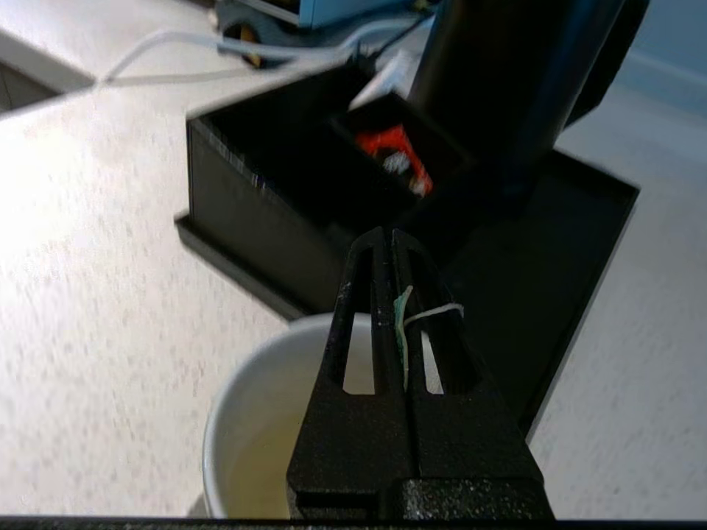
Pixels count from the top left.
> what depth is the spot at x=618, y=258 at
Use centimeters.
Estimated at 39.8 cm.
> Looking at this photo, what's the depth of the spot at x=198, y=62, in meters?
It's 0.507 m away.
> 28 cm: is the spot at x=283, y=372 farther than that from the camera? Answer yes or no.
No
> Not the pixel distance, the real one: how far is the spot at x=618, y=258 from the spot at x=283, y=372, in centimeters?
Looks like 34.5 cm.
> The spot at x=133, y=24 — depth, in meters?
Close to 0.552 m.
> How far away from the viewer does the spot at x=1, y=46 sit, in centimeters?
The depth is 49.9 cm.
